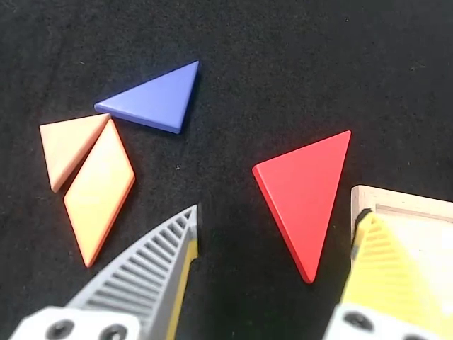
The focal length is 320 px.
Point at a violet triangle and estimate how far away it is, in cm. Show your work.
Position in the image: (152, 98)
Opposite edges: (145, 82), (166, 131)
Apparent size = sqrt((166 - 145)**2 + (131 - 82)**2) = 53 px
Actual size ~ 3.3 cm
Depth = focal length * actual size / apparent size = 320 * 3.3 / 53 = 19.9 cm
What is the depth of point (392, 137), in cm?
21.4
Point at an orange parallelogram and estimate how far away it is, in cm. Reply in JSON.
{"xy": [99, 191], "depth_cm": 16.1}
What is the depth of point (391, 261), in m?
0.103
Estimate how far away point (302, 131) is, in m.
0.204
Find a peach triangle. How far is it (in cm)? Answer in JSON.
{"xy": [67, 145], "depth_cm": 16.6}
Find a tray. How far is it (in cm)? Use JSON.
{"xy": [403, 201], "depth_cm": 19.2}
